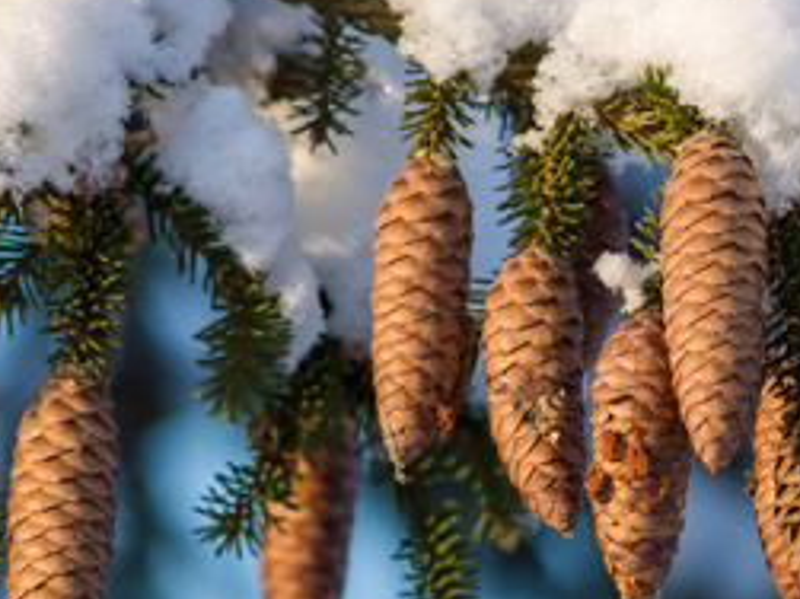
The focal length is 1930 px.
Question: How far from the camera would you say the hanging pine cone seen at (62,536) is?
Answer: 629mm.

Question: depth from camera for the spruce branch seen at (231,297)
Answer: 704mm.

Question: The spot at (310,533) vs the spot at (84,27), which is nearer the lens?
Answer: The spot at (84,27).

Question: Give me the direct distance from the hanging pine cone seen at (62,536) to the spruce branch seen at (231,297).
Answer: 116mm.

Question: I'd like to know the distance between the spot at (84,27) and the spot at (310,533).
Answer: 231mm.

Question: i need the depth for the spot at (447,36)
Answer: 683mm.

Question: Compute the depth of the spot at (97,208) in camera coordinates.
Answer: 673mm.

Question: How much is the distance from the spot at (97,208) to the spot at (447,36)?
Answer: 136mm.

